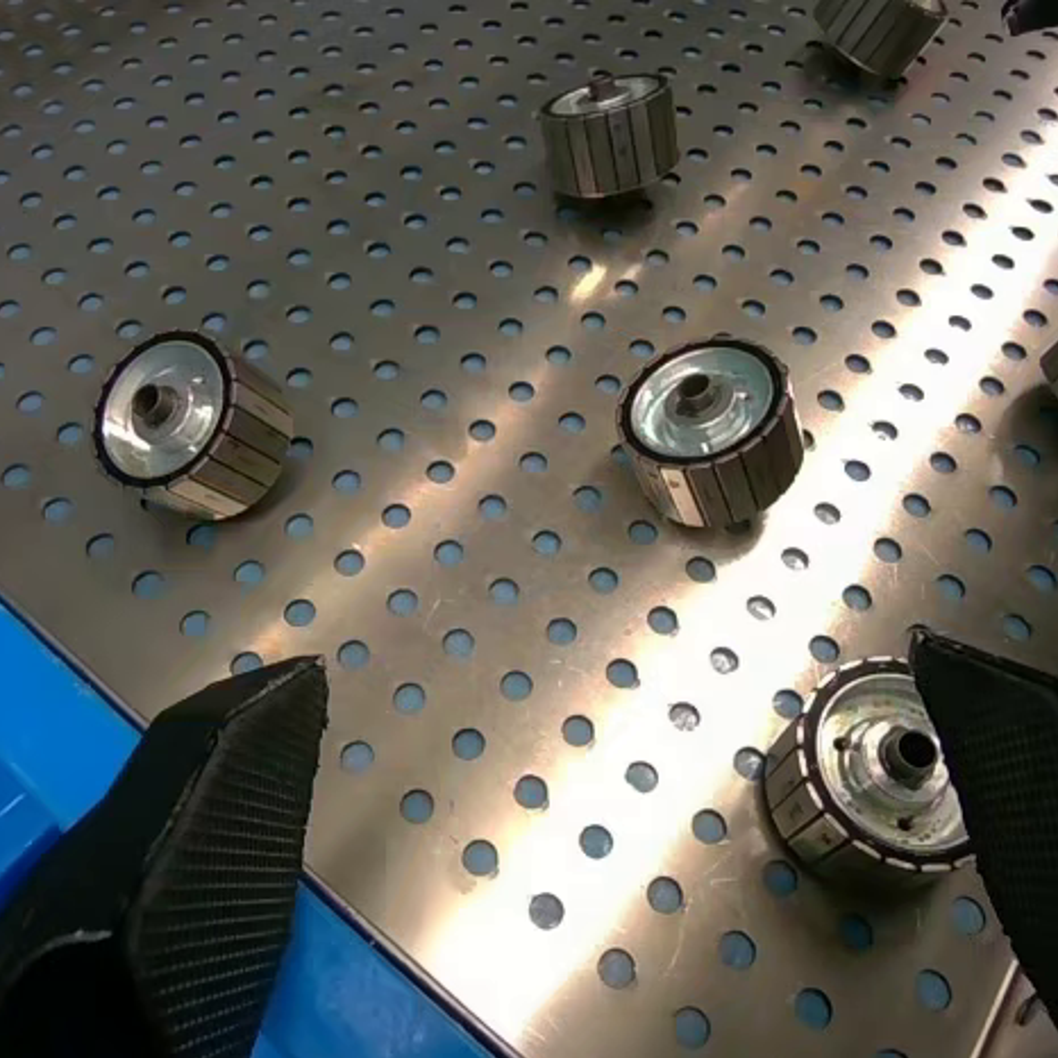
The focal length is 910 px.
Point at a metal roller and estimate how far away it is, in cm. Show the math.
Position in the image: (196, 430)
Edge pixels: (109, 376), (275, 481)
Size in pixels = sqrt((275 - 109)^2 + (481 - 376)^2) = 196 px
Physical size: about 5.1 cm
Depth = focal length * physical size / size in pixels = 910 * 5.1 / 196 = 23.7 cm
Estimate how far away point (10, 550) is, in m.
0.229
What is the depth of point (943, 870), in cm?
16.2
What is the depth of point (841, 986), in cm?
17.5
